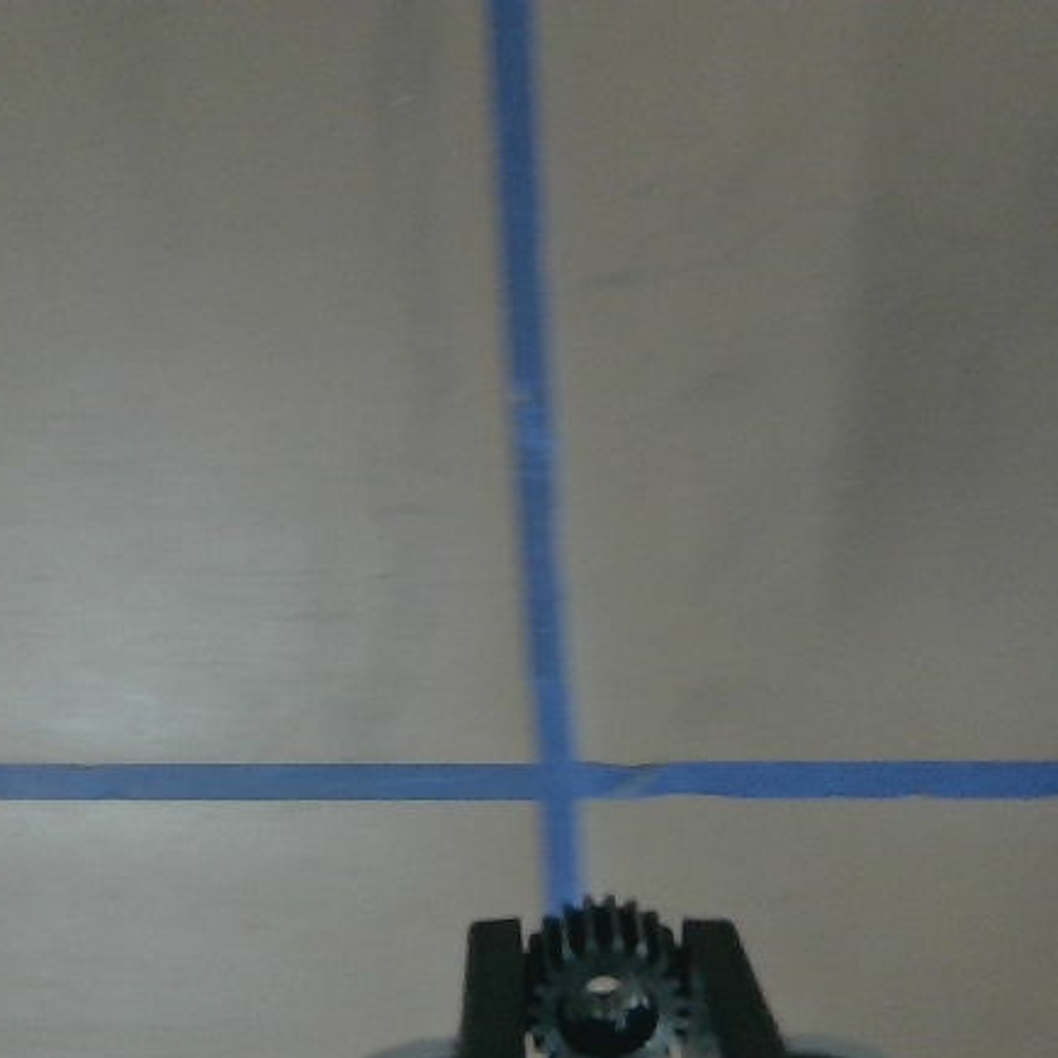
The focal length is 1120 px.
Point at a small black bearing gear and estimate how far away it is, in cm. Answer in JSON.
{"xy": [601, 966], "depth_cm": 14.0}
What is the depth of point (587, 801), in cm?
27.1
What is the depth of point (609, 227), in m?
0.233
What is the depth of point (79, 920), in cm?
29.0
